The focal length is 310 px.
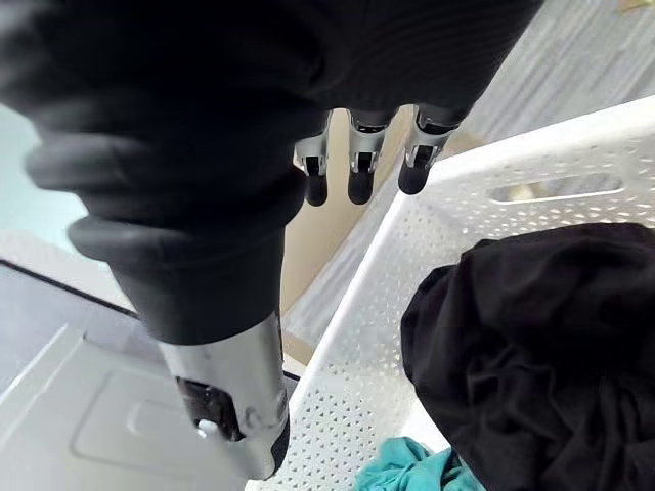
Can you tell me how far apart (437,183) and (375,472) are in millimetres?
294

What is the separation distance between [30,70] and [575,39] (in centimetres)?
144.2

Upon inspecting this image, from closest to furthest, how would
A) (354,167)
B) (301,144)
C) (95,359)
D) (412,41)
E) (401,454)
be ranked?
(412,41), (301,144), (354,167), (401,454), (95,359)

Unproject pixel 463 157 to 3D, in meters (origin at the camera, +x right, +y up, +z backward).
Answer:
(0.129, 0.090, -0.277)

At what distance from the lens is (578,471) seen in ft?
0.55

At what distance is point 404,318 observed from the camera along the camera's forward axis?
0.29 m

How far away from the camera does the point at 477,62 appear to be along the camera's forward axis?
0.211 feet

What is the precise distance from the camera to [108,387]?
1.385ft

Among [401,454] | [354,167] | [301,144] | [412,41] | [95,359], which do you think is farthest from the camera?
[95,359]

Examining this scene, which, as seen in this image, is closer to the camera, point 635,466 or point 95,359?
point 635,466

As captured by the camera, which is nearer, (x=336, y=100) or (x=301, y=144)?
(x=336, y=100)

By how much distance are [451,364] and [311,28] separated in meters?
0.23

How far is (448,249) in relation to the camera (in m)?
0.34

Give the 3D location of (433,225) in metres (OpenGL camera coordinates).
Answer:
(0.121, 0.034, -0.326)

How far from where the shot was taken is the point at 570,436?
0.17 m

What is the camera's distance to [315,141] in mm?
133

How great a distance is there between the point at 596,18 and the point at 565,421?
4.408 feet

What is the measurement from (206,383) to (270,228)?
0.118 ft

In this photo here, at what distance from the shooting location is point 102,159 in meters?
0.04

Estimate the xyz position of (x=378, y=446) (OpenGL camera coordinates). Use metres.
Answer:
(0.063, -0.201, -0.327)

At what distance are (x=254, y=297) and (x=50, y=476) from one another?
0.42 m

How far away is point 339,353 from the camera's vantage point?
31.2cm

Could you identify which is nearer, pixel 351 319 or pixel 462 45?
pixel 462 45
